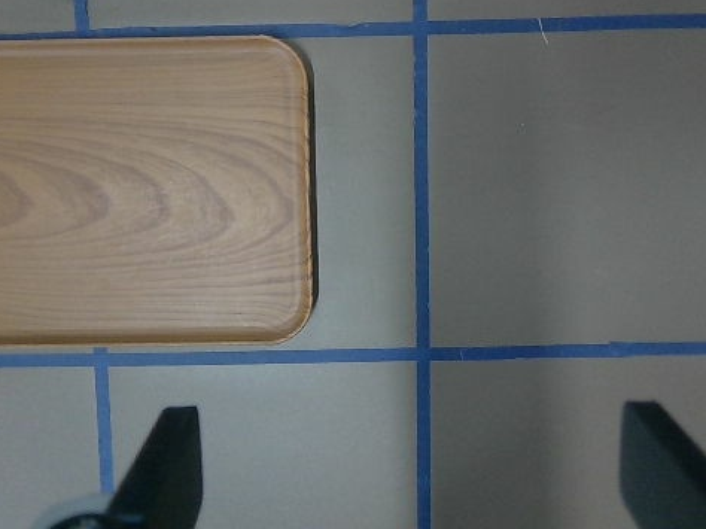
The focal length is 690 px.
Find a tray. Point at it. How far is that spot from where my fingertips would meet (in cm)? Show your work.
Where the fingertips would meet: at (406, 421), depth ≈ 16.0 cm
Tray: at (96, 192), depth ≈ 50.8 cm
Ahead = object depth - fingertip depth = 50.8 - 16.0 = 34.8 cm
Right of the fingertips ≈ -20.1 cm
Down from the fingertips ≈ -4.4 cm
Distance = √(ahead² + right² + down²) = √(34.8² + (-20.1)² + (-4.4)²) = 40.4 cm
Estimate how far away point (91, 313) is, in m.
0.52
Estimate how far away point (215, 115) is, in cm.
50.2
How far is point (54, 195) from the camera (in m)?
0.51
